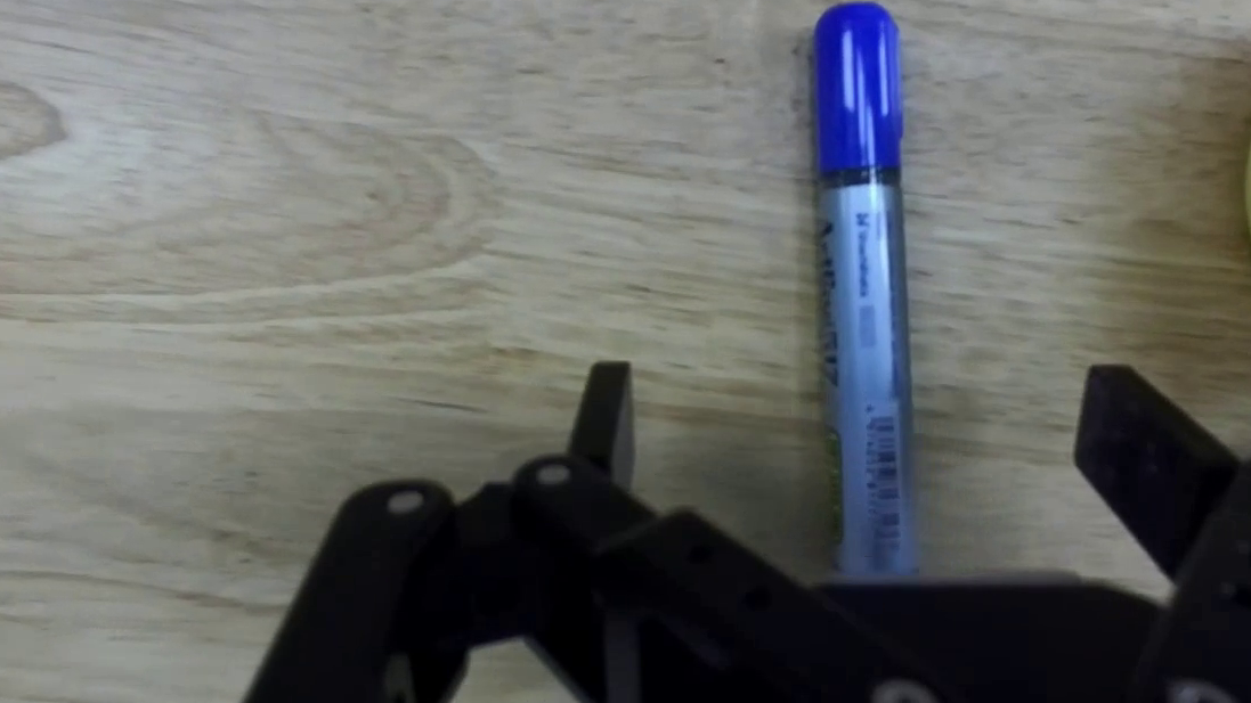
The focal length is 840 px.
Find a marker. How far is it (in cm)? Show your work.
Pixel: (854, 43)
Opposite edges: (821, 291), (905, 288)
Apparent span = √((905 − 821)² + (291 − 288)²) = 84 px
Physical span ≈ 1.8 cm
Depth = focal length × physical span / apparent span = 840 × 1.8 / 84 = 18.0 cm
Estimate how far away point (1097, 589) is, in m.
0.096
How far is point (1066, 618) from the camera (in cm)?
9.1
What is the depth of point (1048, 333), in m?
0.194
